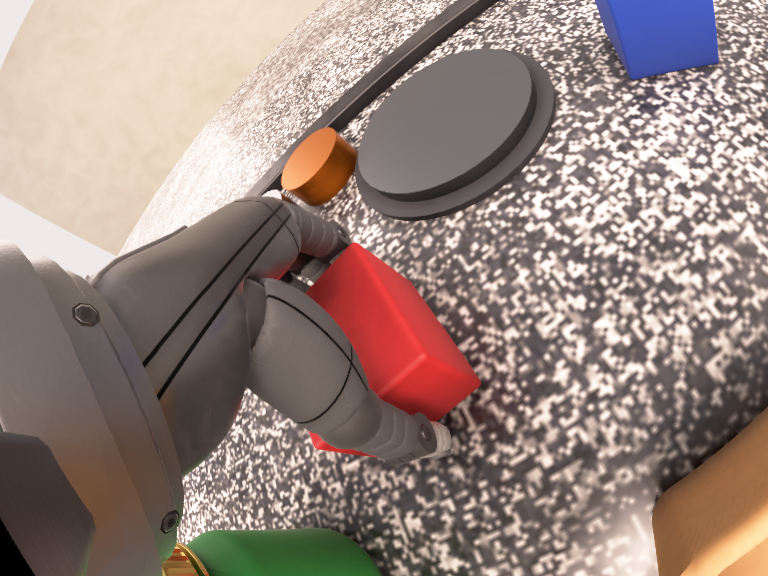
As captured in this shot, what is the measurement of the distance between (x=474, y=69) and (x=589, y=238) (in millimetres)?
126

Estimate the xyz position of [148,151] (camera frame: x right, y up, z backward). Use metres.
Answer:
(-3.098, 1.795, -4.130)

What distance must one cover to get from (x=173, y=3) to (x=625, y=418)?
496.8 cm

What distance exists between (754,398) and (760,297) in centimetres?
3.2

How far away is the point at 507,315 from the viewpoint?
0.452 feet

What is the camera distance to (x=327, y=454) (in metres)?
0.163

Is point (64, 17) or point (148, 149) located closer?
point (64, 17)

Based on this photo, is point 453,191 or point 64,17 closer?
point 453,191

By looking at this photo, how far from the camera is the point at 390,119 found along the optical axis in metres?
0.218

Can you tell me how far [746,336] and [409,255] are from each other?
0.146 meters

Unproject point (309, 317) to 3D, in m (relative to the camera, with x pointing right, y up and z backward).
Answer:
(-0.016, -0.006, -0.080)

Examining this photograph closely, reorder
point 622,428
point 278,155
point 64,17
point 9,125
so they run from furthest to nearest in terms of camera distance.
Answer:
point 9,125 → point 64,17 → point 278,155 → point 622,428

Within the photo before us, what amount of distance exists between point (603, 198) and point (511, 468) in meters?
0.106

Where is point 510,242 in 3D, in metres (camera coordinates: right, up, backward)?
(0.052, 0.019, -0.149)

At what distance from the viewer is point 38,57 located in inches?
101.99

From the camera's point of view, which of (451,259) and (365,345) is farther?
(451,259)

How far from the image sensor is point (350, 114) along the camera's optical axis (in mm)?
270

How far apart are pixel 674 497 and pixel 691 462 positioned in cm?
2.9

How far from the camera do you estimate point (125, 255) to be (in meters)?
0.063

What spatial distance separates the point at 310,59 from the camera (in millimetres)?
422

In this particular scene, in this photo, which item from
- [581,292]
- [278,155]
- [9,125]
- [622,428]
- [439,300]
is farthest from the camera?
[9,125]

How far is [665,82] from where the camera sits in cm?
12.4

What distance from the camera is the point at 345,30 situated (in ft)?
1.302
